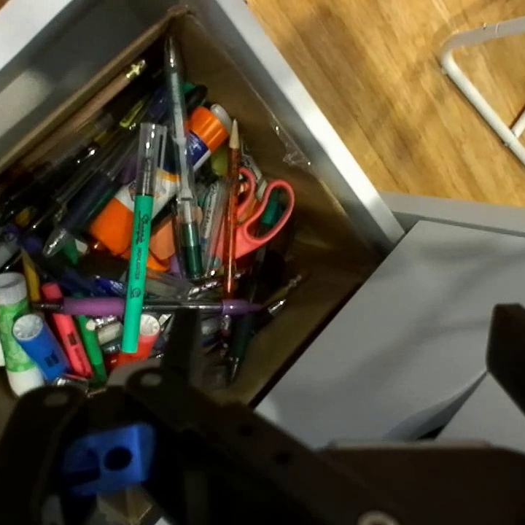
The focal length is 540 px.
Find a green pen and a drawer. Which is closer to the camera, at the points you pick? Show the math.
Green pen: pixel (152, 132), depth ≈ 30.2 cm
Drawer: pixel (77, 52), depth ≈ 35.2 cm
Depths: 30.2 < 35.2
Closer: green pen
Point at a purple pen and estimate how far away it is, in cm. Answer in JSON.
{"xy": [93, 307], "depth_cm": 30.4}
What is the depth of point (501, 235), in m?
0.270
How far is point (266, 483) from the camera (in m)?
0.080
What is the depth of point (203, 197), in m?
0.336
